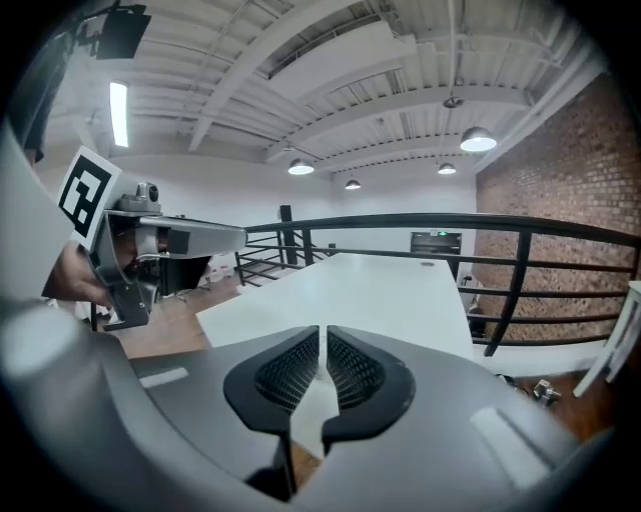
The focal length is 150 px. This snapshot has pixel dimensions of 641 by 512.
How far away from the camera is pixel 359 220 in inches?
35.53

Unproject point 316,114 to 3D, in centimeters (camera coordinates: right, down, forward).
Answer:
(-9.3, -263.2, 229.1)

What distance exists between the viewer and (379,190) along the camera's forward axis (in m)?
5.23

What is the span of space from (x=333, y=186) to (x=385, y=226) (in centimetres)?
601.2

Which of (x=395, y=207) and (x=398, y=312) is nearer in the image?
(x=398, y=312)

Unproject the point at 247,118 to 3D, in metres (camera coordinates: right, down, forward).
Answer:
(-1.371, -2.490, 2.091)

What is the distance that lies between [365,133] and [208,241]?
4.27 m

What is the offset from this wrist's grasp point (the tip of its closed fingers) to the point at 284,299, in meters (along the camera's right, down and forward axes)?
(-0.103, 0.088, 0.327)

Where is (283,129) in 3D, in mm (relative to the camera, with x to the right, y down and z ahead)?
(-820, -2665, 2696)

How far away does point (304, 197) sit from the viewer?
4.99 m

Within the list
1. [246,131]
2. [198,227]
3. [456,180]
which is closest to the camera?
[198,227]

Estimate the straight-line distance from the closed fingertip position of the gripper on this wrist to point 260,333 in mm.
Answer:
258

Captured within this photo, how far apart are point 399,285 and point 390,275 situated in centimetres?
8.7

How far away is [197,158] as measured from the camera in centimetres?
236.8

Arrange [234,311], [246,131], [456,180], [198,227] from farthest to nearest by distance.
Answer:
[456,180], [246,131], [234,311], [198,227]

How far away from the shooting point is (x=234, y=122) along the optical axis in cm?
210.2

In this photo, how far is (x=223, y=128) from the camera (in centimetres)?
217.1

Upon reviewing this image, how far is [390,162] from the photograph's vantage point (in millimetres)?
4737

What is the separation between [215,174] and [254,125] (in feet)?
4.48

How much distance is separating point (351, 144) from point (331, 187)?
2.46 meters

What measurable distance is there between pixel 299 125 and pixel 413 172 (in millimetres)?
4028

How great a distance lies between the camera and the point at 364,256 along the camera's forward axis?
842 millimetres

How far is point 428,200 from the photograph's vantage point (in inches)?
172.43

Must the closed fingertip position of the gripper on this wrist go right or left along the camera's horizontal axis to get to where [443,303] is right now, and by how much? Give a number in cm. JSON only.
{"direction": "right", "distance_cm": 31.3}

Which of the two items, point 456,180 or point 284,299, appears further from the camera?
point 456,180

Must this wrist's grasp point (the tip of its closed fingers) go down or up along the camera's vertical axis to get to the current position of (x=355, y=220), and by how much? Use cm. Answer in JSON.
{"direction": "up", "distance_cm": 25.2}

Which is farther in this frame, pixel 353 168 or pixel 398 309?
pixel 353 168
